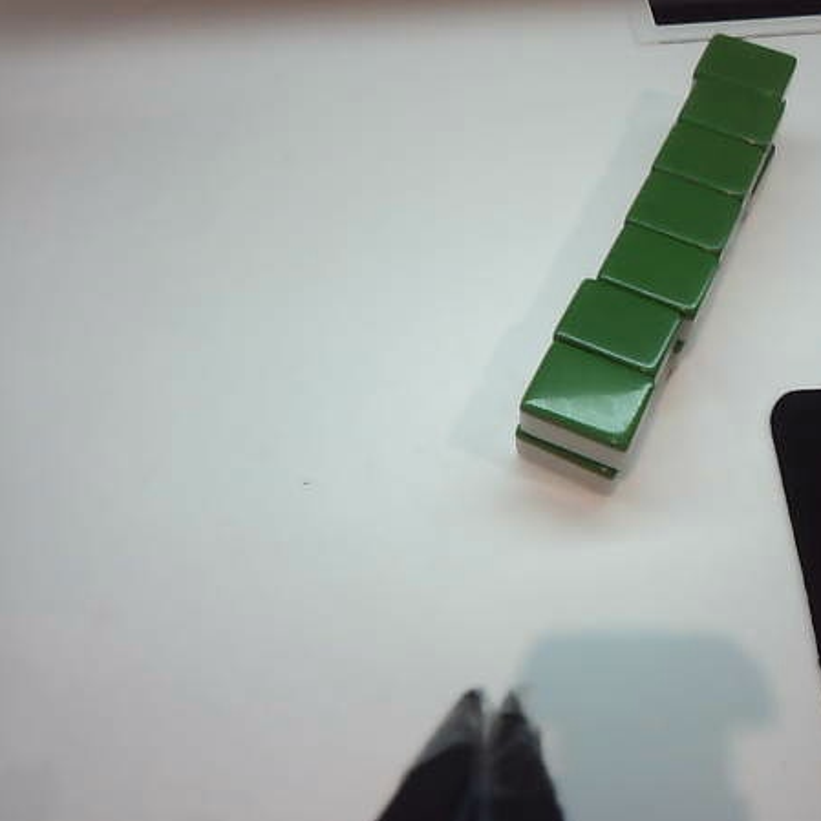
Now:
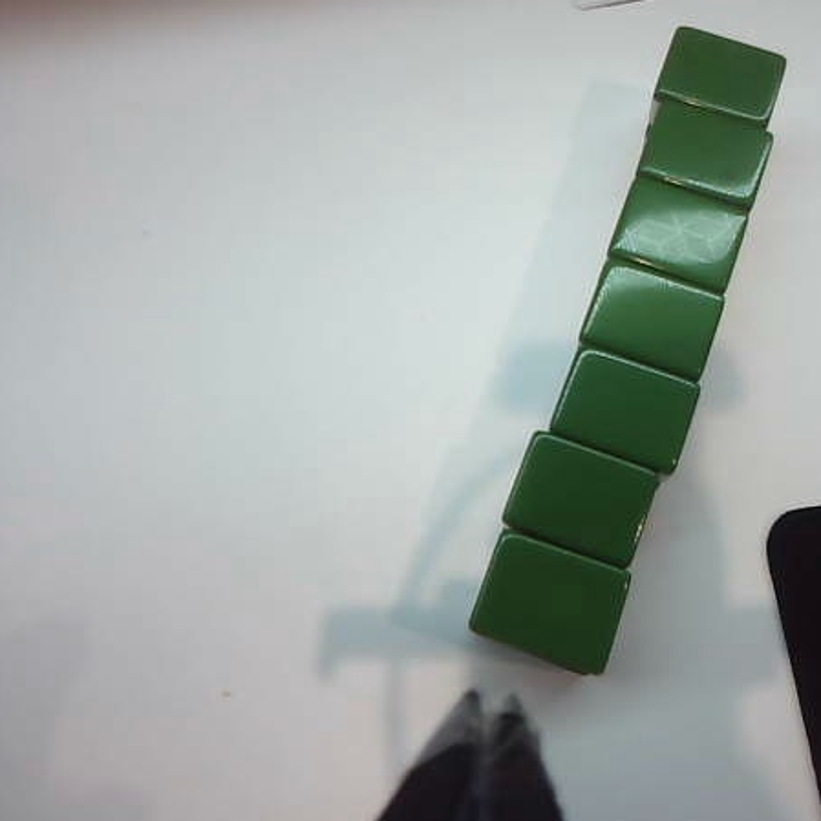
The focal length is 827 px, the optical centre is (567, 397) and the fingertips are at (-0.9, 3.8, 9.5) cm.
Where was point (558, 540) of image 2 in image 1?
[596, 349]
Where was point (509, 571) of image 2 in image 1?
[554, 368]
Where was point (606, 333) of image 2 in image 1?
[646, 212]
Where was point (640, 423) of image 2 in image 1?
[669, 275]
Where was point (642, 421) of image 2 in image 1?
[671, 274]
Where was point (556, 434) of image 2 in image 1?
[601, 280]
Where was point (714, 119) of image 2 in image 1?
[738, 92]
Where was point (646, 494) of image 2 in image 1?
[671, 326]
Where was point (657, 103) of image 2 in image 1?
[694, 81]
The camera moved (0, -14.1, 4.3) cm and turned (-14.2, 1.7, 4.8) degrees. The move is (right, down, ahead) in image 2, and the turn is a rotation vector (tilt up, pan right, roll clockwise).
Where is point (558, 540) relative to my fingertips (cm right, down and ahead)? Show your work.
Match in image 1: (596, 349)
Lens distortion: small
With the camera's turn undone = (596, 349) rotated by (14.2, -1.7, -4.8) degrees = (559, 135)
Disparity in y = 135 - 540 = -405 px
Pixels from centre = 135 - 397 = -262 px
Depth = (focal length × move down - pixels from centre × move ahead) / disparity = (827 × (-14.1) - (-262) × 4.3) / (-405) = (-11660.7 - (-1126.6)) / (-405) = -10534.1 / (-405) = 26.0 cm
Right of the camera = (x - centre x) × depth / focal length = (558 - 567) × 26.0 / 827 = -0.3 cm
Down from the camera = (y - centre y) × depth / focal length = (540 - 397) × 26.0 / 827 = 4.5 cm
From the fingertips = (right, down, depth) - fingertips = (-0.3, 4.5, 26.0) - (-0.9, 3.8, 9.5) = (0.6, 0.7, 16.5) cm
Would closing now pinch that exact spot? no
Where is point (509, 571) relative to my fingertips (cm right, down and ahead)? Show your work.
Match in image 1: (554, 368)
Lens distortion: small
With the camera's turn undone = (554, 368) rotated by (14.2, -1.7, -4.8) degrees = (517, 159)
Disparity in y = 159 - 571 = -412 px
Pixels from centre = 159 - 397 = -238 px
Depth = (focal length × move down - pixels from centre × move ahead) / disparity = (827 × (-14.1) - (-238) × 4.3) / (-412) = (-11660.7 - (-1023.4)) / (-412) = -10637.3 / (-412) = 25.8 cm
Right of the camera = (x - centre x) × depth / focal length = (509 - 567) × 25.8 / 827 = -1.8 cm
Down from the camera = (y - centre y) × depth / focal length = (571 - 397) × 25.8 / 827 = 5.4 cm
From the fingertips = (right, down, depth) - fingertips = (-1.8, 5.4, 25.8) - (-0.9, 3.8, 9.5) = (-0.9, 1.6, 16.3) cm
Would closing now pinch that exact spot? no
